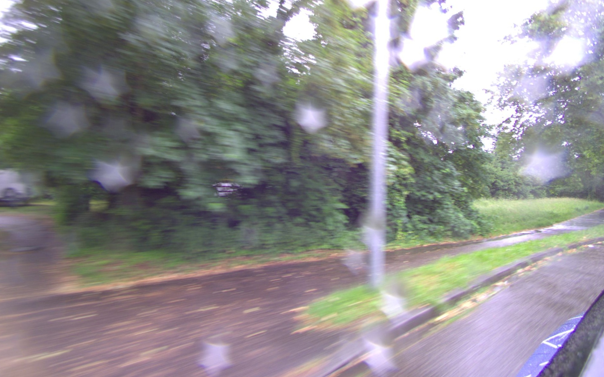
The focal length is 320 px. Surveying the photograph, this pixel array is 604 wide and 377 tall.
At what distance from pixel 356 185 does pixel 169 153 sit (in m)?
9.26

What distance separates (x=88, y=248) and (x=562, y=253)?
446 inches

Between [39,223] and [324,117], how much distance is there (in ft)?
41.4

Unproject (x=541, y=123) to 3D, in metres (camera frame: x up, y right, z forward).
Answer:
(4.26, 16.30, 21.63)

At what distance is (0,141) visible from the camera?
37.1ft

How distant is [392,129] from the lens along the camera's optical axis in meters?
13.4

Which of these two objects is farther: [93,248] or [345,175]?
[345,175]

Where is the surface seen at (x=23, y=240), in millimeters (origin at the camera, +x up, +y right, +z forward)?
(-1494, -8229, 9287)

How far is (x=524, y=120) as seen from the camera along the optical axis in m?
22.9

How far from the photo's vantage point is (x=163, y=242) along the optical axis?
8384mm

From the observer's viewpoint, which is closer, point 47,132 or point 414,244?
point 47,132

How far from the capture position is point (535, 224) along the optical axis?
24018 mm

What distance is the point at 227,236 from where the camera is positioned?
825 cm

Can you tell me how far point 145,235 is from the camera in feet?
28.3

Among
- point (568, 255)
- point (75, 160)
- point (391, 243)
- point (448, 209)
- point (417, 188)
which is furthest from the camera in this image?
point (448, 209)

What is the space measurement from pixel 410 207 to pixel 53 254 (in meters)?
12.8

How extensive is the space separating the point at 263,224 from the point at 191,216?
1949 mm

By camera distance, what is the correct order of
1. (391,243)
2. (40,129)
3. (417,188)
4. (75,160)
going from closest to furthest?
1. (75,160)
2. (40,129)
3. (391,243)
4. (417,188)

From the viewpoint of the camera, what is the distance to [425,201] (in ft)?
47.2

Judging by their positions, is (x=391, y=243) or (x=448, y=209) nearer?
(x=391, y=243)

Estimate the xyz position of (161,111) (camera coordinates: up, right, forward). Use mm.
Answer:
(1592, -3040, 6784)

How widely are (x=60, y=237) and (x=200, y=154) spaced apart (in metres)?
6.05

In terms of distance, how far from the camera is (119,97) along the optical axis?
627cm
